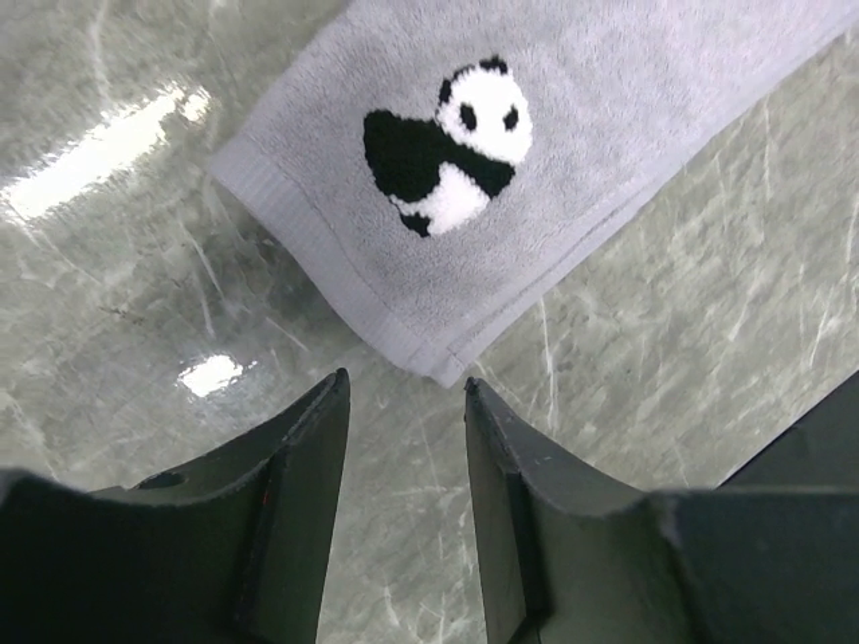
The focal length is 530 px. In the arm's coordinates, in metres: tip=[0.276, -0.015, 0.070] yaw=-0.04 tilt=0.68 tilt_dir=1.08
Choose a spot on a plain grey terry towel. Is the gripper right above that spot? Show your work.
Plain grey terry towel: pixel (446, 153)
Spot straight below the gripper: (362, 331)
Offset right in the picture ≈ 0.030 m
Offset up in the picture ≈ 0.065 m
Picture right, in the arm's axes = (cos(yaw), sin(yaw)) = (cos(-0.04), sin(-0.04)) = (0.999, -0.040)
Picture up, in the arm's axes = (-sin(yaw), cos(yaw)) = (0.040, 0.999)
Move = offset right × picture right + offset up × picture up = 0.030 × (0.999, -0.040) + 0.065 × (0.040, 0.999) = (0.033, 0.064) m
New position = tip + move = (0.276, -0.015) + (0.033, 0.064) = (0.309, 0.049) m
Length of the move = √(0.033² + 0.064²) = 0.072 m
Lined up (within 0.02 m)? 0.072 ≥ 0.02, so no
